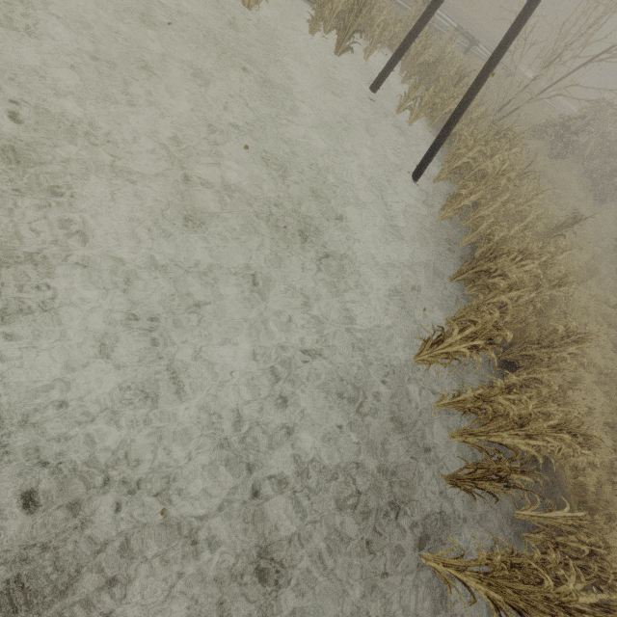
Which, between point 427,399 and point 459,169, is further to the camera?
point 459,169

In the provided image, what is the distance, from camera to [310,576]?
400 cm

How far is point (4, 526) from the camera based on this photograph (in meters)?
2.98

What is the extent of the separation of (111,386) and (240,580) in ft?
9.20

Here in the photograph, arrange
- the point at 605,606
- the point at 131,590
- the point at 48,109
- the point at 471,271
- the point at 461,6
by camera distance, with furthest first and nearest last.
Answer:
the point at 461,6 > the point at 471,271 > the point at 48,109 > the point at 605,606 > the point at 131,590

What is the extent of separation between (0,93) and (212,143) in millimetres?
3191

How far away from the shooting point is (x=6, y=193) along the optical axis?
4199mm

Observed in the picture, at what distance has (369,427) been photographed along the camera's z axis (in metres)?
5.30

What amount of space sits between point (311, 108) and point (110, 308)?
766 centimetres

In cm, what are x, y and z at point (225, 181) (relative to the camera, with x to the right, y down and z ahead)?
(-165, -250, 609)

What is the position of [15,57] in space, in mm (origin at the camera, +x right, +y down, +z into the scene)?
(-4820, -4137, 5082)

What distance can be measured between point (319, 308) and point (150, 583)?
4327 mm

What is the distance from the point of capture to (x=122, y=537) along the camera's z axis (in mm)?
3336

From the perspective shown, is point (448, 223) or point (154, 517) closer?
point (154, 517)

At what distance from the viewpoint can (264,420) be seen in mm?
4535

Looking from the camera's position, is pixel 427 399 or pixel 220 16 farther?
pixel 220 16

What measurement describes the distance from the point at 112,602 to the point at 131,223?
15.4 ft

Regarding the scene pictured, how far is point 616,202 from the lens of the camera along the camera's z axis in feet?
71.4

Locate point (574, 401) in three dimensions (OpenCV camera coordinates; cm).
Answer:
(658, 230, 764)

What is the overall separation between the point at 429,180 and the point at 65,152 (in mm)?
9538

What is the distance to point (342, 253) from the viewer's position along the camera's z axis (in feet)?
22.3

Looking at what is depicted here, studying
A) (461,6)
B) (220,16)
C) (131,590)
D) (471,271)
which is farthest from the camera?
(461,6)

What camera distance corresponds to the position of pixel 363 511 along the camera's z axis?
15.3 feet
